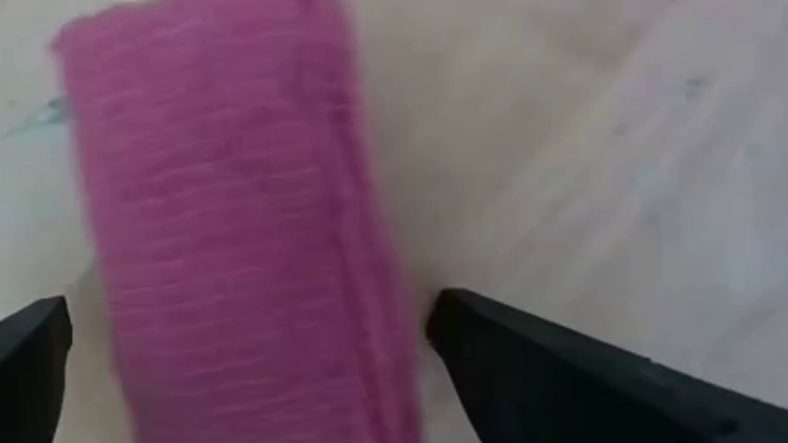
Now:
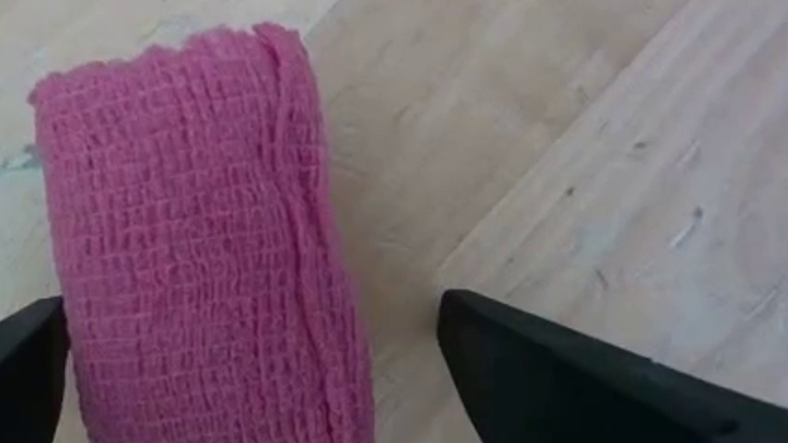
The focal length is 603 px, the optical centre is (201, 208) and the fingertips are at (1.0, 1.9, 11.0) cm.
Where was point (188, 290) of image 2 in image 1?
[220, 236]
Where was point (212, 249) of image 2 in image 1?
[244, 192]
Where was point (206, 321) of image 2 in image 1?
[240, 267]
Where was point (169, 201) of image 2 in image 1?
[197, 143]
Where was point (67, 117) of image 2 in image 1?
[91, 61]
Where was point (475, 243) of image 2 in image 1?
[521, 186]
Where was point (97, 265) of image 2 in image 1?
[126, 213]
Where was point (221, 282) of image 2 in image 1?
[255, 227]
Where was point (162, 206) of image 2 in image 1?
[190, 150]
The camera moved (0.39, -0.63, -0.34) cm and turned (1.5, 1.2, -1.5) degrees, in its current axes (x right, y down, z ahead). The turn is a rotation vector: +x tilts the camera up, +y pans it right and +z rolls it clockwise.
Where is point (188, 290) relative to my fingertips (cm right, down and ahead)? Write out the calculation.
In image 1: (220, 236)
Lens distortion: small
Corrected for the turn = (220, 236) rotated by (-1.5, -1.2, 1.5) degrees = (206, 252)
Shift in y = 252 - 290 = -38 px
Pixels from centre = 252 - 208 = 44 px
Depth = (focal length * move down - pixels from centre * move ahead) / shift = (603 * (-0.63) - 44 * (-0.34)) / (-38) = (-379.89 - (-14.96)) / (-38) = -364.93 / (-38) = 9.6 cm
Right of the camera = (x - centre x) * depth / focal length = (188 - 201) * 9.6 / 603 = -0.2 cm
Down from the camera = (y - centre y) * depth / focal length = (290 - 208) * 9.6 / 603 = 1.3 cm
From the fingertips = (right, down, depth) - fingertips = (-0.2, 1.3, 9.6) - (1.0, 1.9, 11.0) = (-1.2, -0.6, -1.4) cm
Between the fingers? maybe
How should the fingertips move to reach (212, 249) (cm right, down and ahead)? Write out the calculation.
In image 1: (244, 192)
Lens distortion: small
Corrected for the turn = (244, 192) rotated by (-1.5, -1.2, 1.5) degrees = (232, 209)
Shift in y = 209 - 249 = -40 px
Pixels from centre = 209 - 208 = 1 px
Depth = (focal length * move down - pixels from centre * move ahead) / shift = (603 * (-0.63) - 1 * (-0.34)) / (-40) = (-379.89 - (-0.34)) / (-40) = -379.55 / (-40) = 9.5 cm
Right of the camera = (x - centre x) * depth / focal length = (212 - 201) * 9.5 / 603 = 0.2 cm
Down from the camera = (y - centre y) * depth / focal length = (249 - 208) * 9.5 / 603 = 0.6 cm
From the fingertips = (right, down, depth) - fingertips = (0.2, 0.6, 9.5) - (1.0, 1.9, 11.0) = (-0.8, -1.3, -1.5) cm
Between the fingers? maybe
